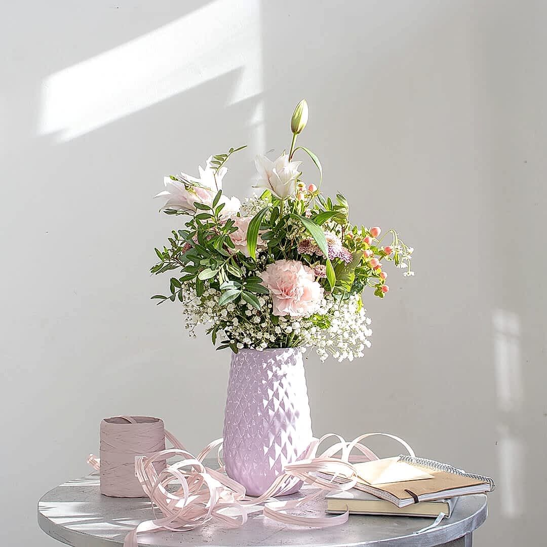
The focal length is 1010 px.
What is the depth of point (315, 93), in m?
1.920
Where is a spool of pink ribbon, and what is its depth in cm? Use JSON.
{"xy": [125, 452], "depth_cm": 139.5}
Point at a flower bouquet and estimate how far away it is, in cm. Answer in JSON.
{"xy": [271, 294], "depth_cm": 133.6}
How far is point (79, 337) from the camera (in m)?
1.855
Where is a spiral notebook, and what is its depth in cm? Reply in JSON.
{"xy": [428, 486], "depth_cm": 132.5}
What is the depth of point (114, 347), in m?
1.860
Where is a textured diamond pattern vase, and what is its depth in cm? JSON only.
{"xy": [265, 417], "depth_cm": 136.6}
